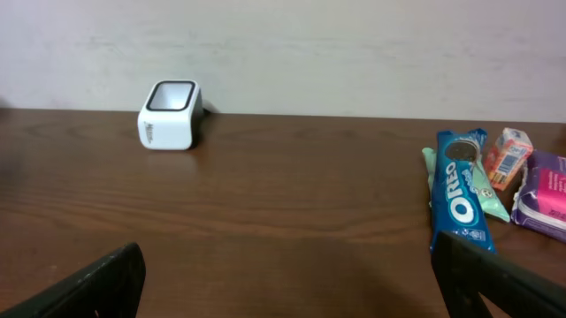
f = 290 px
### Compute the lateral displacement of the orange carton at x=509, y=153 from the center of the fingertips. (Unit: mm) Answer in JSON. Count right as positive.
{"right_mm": 302}

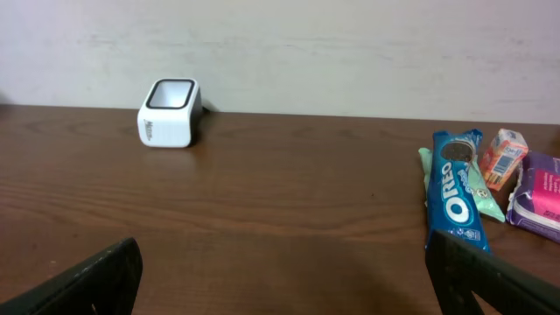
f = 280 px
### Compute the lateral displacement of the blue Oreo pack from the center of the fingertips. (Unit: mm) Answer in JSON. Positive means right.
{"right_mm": 187}

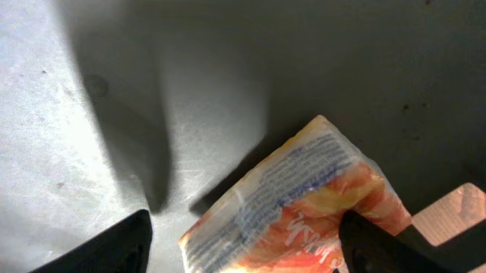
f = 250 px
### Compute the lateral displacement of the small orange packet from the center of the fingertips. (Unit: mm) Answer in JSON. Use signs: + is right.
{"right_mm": 8}

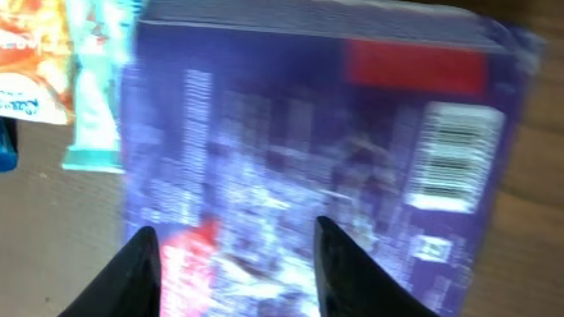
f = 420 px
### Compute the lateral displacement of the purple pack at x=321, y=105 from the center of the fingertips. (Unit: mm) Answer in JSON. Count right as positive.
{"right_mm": 26}

